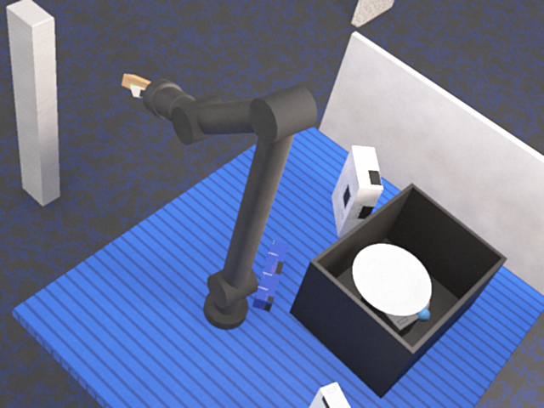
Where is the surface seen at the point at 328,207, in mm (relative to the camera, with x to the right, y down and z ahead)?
(159, 11, 2031)

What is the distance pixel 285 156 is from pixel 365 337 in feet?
1.705

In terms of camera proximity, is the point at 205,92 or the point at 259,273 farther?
the point at 205,92

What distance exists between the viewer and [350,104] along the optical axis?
236.8 cm

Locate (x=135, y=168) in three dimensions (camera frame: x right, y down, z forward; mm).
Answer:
(-577, -149, 3046)

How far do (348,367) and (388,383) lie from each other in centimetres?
11.8

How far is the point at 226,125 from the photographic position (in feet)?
4.420

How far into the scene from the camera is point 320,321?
1.703 metres

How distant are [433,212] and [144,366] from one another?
2.636 ft

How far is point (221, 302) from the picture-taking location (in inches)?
64.27

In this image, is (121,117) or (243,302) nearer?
(243,302)

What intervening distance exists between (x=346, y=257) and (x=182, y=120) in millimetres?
595

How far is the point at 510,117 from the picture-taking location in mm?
3794

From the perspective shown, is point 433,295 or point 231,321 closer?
point 231,321

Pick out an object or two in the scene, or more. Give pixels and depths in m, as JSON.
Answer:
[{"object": "box", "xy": [356, 189], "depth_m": 1.839}]

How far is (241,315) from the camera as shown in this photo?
1.706 metres

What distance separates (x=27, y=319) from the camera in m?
1.629

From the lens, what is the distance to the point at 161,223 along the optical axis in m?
1.877
